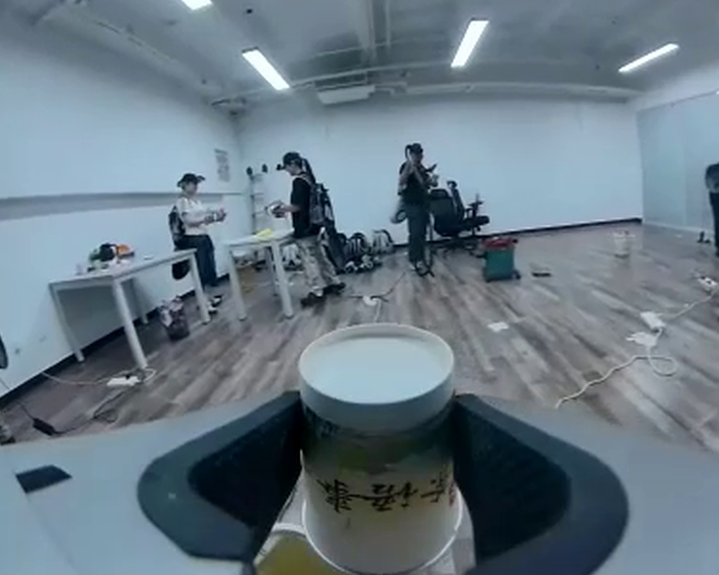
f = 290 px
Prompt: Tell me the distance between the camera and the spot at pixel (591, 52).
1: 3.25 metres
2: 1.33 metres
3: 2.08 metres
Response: 1

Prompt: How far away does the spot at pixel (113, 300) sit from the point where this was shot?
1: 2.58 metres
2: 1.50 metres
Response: 1

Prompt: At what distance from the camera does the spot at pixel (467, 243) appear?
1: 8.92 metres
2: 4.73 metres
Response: 2

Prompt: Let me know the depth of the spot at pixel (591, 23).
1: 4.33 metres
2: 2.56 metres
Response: 2

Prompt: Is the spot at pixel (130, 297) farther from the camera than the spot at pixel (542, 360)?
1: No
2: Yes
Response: 2

